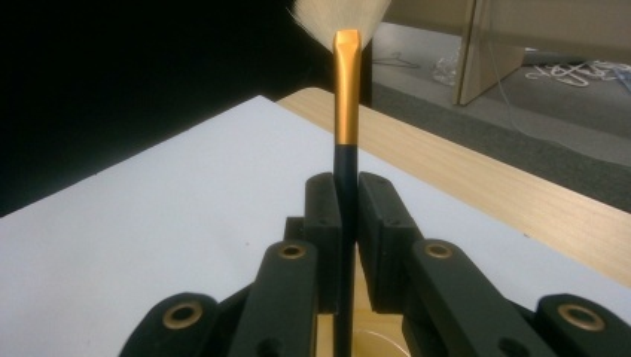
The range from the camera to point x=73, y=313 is 0.256 m.
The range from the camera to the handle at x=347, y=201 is 0.089 m.
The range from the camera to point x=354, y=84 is 0.087 m.
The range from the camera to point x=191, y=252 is 0.287 m.
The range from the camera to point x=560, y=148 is 1.340 m.
